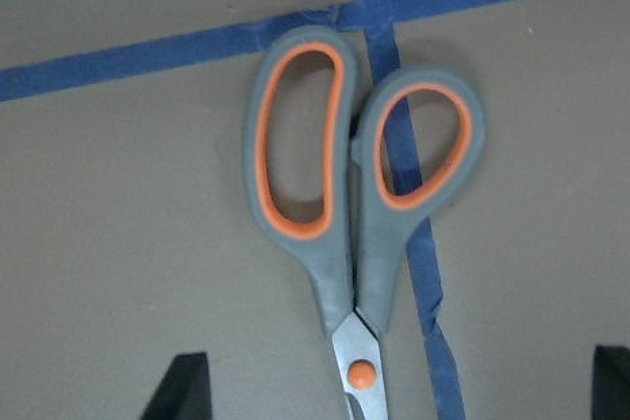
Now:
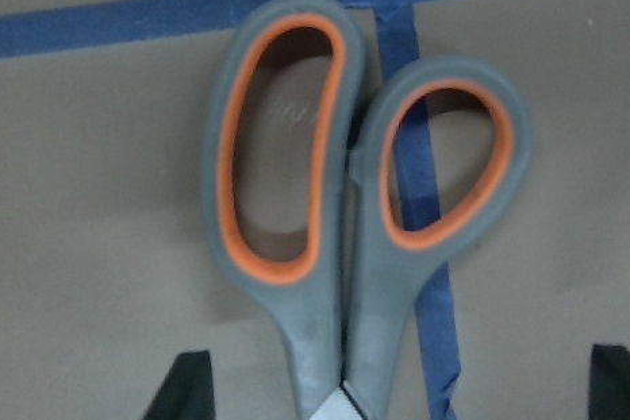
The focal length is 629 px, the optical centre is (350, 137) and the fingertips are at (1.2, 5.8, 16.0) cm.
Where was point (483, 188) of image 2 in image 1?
[451, 162]
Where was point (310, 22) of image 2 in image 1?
[316, 47]
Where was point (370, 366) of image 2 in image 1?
[375, 295]
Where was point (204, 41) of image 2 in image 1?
[239, 63]
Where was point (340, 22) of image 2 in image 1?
[338, 47]
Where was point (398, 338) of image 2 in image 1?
[394, 275]
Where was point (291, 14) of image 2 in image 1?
[302, 43]
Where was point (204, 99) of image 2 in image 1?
[242, 107]
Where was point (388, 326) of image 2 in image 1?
[386, 266]
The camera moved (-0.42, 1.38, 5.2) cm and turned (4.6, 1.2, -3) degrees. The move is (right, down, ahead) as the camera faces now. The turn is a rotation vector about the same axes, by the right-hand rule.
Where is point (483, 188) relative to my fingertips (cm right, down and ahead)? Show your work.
Same point in image 1: (451, 162)
Lens distortion: small
Corrected for the turn = (451, 162) rotated by (-4.6, -1.2, 3) degrees = (435, 218)
Parallax in x = 435 - 483 = -48 px
Pixels from centre = 435 - 350 = 85 px
Depth = (focal length * move right - pixels from centre * move ahead) / parallax = (629 * (-0.42) - 85 * 5.2) / (-48) = (-264.18 - 442) / (-48) = -706.18 / (-48) = 14.7 cm
Right of the camera = (x - centre x) * depth / focal length = (483 - 350) * 14.7 / 629 = 3.1 cm
Down from the camera = (y - centre y) * depth / focal length = (188 - 137) * 14.7 / 629 = 1.2 cm
Offset = (right, down, depth) - fingertips = (3.1, 1.2, 14.7) - (1.2, 5.8, 16.0) = (1.9, -4.6, -1.3) cm
If I closed now, would that point be between the fingertips? no
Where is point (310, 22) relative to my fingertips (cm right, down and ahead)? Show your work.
Same point in image 1: (316, 47)
Lens distortion: small
Corrected for the turn = (316, 47) rotated by (-4.6, -1.2, 3) degrees = (307, 96)
Parallax in y = 96 - 22 = 74 px
Pixels from centre = 96 - 137 = -41 px
Depth = (focal length * move down - pixels from centre * move ahead) / parallax = (629 * 1.38 - (-41) * 5.2) / 74 = (868.02 - (-213.2)) / 74 = 1081.22 / 74 = 14.6 cm
Right of the camera = (x - centre x) * depth / focal length = (310 - 350) * 14.6 / 629 = -0.9 cm
Down from the camera = (y - centre y) * depth / focal length = (22 - 137) * 14.6 / 629 = -2.7 cm
Offset = (right, down, depth) - fingertips = (-0.9, -2.7, 14.6) - (1.2, 5.8, 16.0) = (-2.1, -8.5, -1.4) cm
If I closed now, would that point be between the fingertips? no
